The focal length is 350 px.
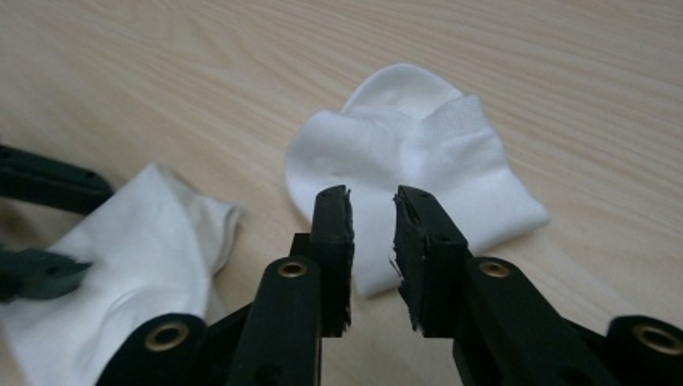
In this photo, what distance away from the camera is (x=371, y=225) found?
14.2cm

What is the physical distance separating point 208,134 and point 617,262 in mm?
197

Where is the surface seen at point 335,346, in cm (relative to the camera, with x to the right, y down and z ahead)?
(-0.2, 5.7, 12.8)

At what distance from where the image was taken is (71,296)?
0.452 ft

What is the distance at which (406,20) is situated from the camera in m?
0.230

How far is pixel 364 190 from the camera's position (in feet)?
0.496

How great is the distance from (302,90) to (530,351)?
0.583ft

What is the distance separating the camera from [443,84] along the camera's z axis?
0.565ft

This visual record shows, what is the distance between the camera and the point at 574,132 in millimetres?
175

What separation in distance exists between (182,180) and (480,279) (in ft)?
0.489

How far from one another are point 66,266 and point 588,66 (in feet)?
0.897

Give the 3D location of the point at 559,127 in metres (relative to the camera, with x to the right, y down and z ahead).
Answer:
(0.111, -0.033, 0.177)

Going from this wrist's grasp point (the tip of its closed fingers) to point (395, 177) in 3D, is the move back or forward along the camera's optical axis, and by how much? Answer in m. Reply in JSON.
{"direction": "forward", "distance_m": 0.036}

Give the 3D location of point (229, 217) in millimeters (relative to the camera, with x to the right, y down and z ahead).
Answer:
(-49, 11, 154)

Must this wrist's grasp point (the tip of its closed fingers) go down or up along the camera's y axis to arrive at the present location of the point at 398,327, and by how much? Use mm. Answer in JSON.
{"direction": "down", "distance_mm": 44}

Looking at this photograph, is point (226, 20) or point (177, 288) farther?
point (226, 20)

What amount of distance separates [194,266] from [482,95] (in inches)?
6.57

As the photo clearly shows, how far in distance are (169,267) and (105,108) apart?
12.3cm

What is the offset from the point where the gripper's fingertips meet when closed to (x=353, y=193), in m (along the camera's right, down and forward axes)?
(-0.003, -0.006, 0.039)

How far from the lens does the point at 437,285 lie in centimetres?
7.3

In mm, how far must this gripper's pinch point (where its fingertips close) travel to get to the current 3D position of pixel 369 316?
46

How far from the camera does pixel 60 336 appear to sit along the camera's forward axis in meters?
0.131

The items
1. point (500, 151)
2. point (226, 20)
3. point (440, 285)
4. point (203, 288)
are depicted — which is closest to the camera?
point (440, 285)

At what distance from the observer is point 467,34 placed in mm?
219

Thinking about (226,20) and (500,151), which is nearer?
(500,151)

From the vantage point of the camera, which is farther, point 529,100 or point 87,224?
point 529,100

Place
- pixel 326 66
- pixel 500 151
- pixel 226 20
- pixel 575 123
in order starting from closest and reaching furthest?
pixel 500 151
pixel 575 123
pixel 326 66
pixel 226 20
